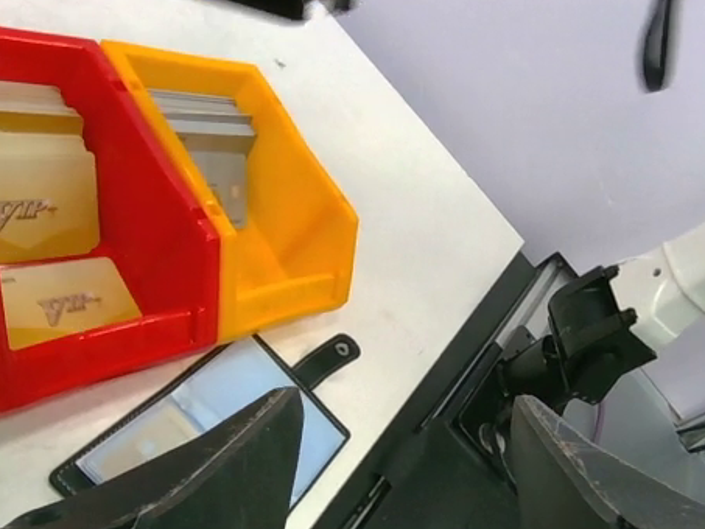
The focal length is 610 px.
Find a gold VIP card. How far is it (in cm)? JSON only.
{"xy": [25, 187], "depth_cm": 31.9}
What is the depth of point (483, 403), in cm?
53.8
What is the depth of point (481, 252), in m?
0.70
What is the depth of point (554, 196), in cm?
79.1
